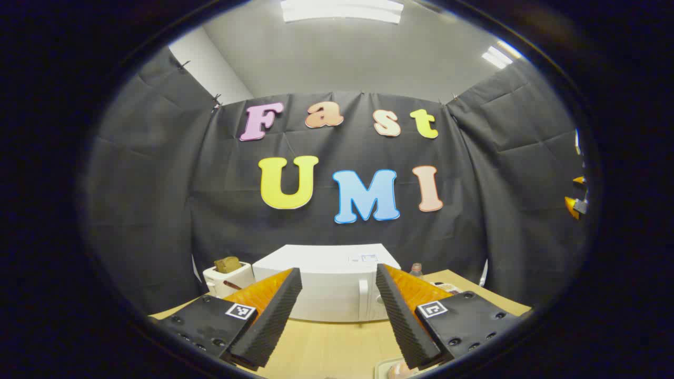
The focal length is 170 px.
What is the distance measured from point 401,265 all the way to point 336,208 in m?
0.529

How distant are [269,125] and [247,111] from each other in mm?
288

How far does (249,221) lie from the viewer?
0.857 m

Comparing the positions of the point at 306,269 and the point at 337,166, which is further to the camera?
the point at 337,166

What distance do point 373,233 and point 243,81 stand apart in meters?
3.173

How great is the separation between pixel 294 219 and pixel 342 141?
1.993 ft

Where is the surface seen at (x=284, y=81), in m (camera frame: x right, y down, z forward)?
(-0.892, -2.093, 2.094)

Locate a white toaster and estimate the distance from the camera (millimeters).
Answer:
(226, 276), 472 millimeters

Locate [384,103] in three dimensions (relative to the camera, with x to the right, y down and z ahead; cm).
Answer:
(36.1, -78.4, 110.2)

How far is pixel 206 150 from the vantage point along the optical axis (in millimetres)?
879

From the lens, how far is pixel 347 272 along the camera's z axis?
1.312 ft

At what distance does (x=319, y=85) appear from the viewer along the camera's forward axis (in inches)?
87.54

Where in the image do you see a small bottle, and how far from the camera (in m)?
(416, 269), 0.442 m

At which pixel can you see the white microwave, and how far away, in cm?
(326, 285), 40.0 cm

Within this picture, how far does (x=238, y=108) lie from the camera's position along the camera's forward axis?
40.00 inches

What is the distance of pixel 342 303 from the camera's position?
0.394 metres

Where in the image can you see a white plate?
[390,368]

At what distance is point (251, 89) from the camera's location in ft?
7.092

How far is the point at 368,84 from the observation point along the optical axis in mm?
2149

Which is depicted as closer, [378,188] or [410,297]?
[410,297]

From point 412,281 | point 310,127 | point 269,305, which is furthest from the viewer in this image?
point 310,127
